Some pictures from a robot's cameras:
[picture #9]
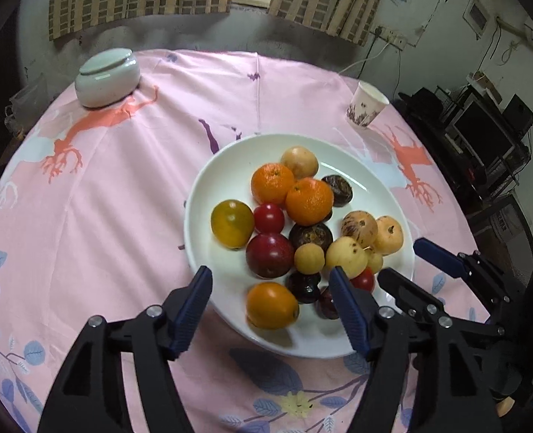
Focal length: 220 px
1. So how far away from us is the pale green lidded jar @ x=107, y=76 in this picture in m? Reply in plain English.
About 0.235 metres.
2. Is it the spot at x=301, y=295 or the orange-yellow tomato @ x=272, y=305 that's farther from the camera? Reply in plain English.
The spot at x=301, y=295 lies farther out.
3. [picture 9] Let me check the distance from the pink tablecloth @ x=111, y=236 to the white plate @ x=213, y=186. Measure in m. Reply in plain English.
It comes to 0.121 metres.
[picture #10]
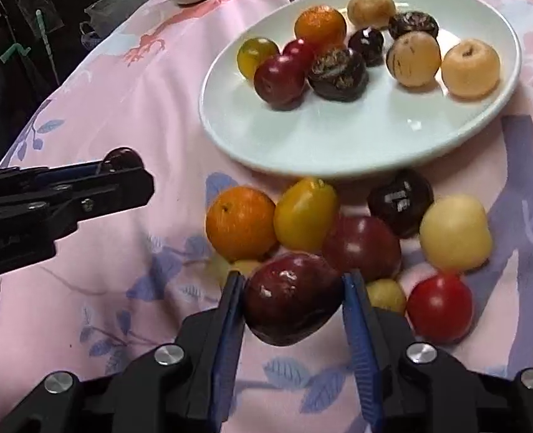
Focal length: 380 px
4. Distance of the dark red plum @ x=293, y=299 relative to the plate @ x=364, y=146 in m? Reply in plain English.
0.161 metres
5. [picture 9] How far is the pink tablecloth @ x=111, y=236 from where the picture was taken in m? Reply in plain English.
Its depth is about 0.179 metres.
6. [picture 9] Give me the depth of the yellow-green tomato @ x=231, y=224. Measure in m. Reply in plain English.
Close to 0.178 metres.
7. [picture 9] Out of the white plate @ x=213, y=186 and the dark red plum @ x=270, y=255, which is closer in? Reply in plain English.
The dark red plum is closer.
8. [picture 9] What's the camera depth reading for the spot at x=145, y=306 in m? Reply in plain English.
I'd say 0.158 metres.
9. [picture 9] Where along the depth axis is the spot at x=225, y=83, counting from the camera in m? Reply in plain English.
It's 0.362 metres away.
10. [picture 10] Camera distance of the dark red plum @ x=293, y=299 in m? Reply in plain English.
Approximately 0.110 metres.
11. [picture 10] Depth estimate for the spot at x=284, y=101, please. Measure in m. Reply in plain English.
That's 0.283 metres.
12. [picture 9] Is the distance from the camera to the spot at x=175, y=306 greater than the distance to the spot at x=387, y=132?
Nope.
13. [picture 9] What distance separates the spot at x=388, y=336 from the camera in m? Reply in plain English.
The spot at x=388, y=336 sits about 0.059 metres away.
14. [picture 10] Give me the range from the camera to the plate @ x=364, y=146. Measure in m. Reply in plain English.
The camera is 0.243 metres from the plate @ x=364, y=146.
